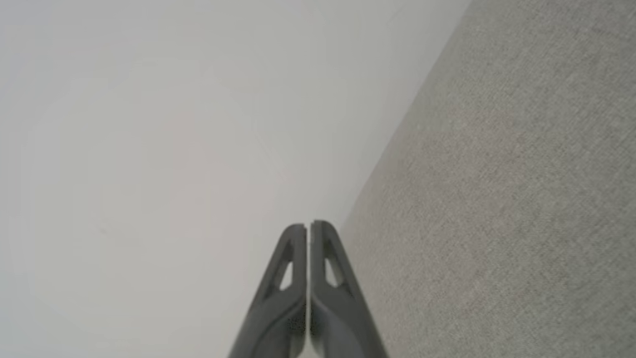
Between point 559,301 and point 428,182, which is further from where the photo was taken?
point 428,182

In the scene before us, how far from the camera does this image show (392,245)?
33.9 centimetres

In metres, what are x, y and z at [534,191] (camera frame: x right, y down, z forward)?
(0.112, 0.006, 0.216)

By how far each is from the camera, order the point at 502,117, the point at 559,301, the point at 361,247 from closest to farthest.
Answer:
the point at 559,301 < the point at 502,117 < the point at 361,247

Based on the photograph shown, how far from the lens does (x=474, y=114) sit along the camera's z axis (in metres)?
0.287

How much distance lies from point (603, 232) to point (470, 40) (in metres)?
0.204

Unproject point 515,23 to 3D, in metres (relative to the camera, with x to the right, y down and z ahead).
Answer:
(0.134, -0.106, 0.280)

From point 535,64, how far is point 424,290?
15.7 centimetres

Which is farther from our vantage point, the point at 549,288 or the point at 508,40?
the point at 508,40

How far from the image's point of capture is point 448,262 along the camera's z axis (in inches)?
10.33

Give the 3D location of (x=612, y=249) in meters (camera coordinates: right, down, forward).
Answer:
(0.120, 0.029, 0.171)

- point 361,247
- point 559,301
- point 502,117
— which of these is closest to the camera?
point 559,301

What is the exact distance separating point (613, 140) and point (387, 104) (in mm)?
431

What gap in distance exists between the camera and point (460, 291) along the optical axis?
0.244 metres

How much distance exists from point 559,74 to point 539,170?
5.5 cm

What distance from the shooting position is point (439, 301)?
0.260 meters

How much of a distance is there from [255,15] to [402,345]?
0.408m

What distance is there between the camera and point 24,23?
46.6 centimetres

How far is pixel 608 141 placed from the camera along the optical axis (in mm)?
185

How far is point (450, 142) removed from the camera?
1.002ft

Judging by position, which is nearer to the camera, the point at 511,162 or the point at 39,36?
the point at 511,162

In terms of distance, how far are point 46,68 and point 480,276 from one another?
539 millimetres

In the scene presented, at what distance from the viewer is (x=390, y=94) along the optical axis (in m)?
0.594
